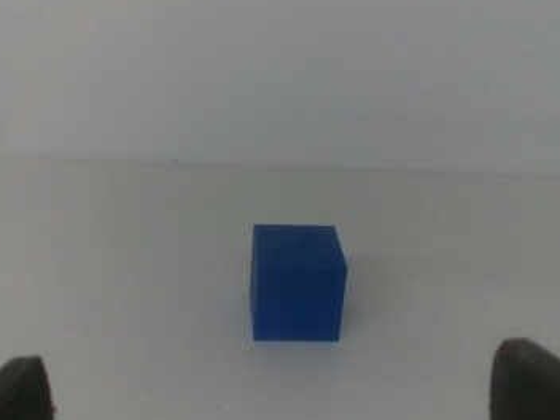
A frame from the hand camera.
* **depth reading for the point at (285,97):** 606 mm.
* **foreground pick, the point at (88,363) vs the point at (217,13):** The point at (88,363).
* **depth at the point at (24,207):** 542 mm.
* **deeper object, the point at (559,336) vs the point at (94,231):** The point at (94,231).
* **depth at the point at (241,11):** 572 mm.
